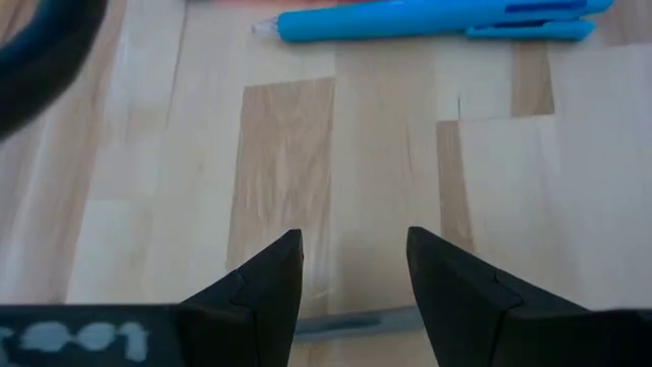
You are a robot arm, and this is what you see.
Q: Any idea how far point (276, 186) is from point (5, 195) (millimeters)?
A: The distance is about 168 millimeters.
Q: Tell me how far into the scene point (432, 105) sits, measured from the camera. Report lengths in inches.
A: Around 5.4 inches.
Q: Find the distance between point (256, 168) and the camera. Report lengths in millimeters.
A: The depth is 151 millimeters.
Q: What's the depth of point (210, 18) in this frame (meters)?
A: Around 0.180 meters.
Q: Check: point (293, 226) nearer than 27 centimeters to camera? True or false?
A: True
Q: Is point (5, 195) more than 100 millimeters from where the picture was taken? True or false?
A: True
